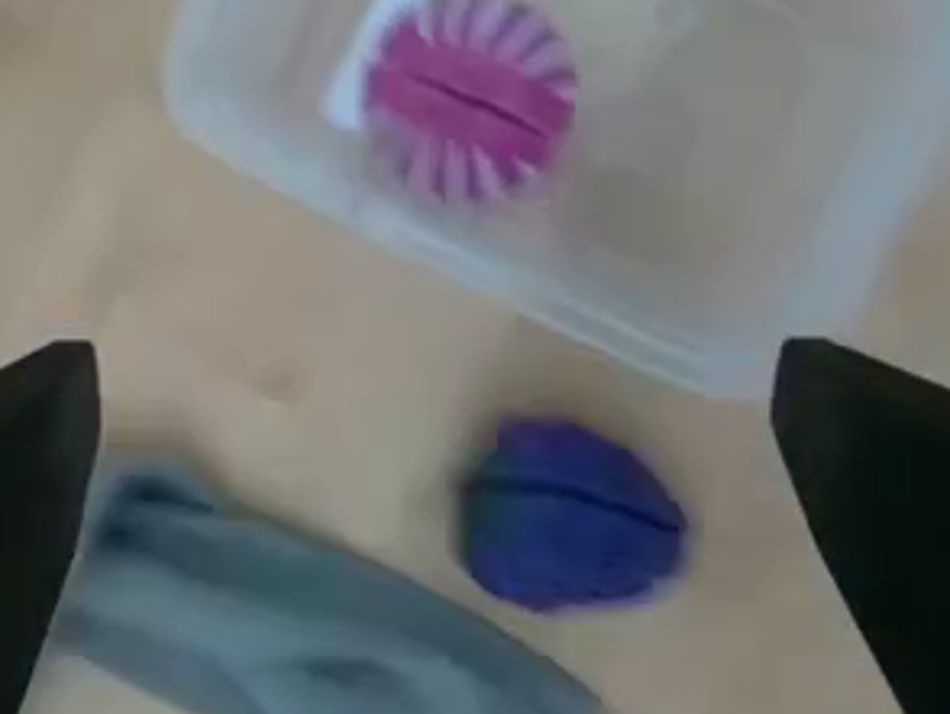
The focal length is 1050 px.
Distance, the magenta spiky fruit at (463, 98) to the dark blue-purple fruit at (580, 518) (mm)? Looks like 108 millimeters.
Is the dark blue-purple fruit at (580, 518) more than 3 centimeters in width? yes
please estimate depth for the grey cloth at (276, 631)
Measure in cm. Approximately 27.9 centimeters.
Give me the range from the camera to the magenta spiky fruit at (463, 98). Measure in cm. Estimated at 27.1 centimeters.
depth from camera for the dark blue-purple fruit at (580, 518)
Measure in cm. Around 24.9 centimeters.
